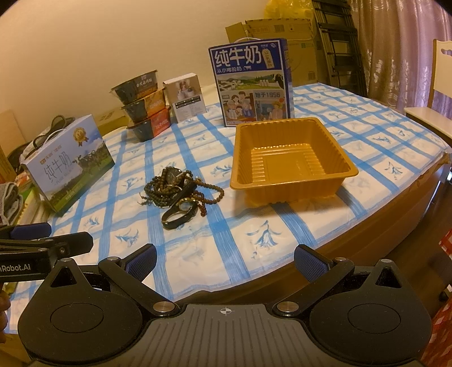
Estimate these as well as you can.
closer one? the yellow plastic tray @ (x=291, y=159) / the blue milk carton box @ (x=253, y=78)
The yellow plastic tray.
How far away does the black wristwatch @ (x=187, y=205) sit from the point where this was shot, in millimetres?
404 millimetres.
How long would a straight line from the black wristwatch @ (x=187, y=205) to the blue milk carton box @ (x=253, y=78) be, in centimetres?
41.7 centimetres.
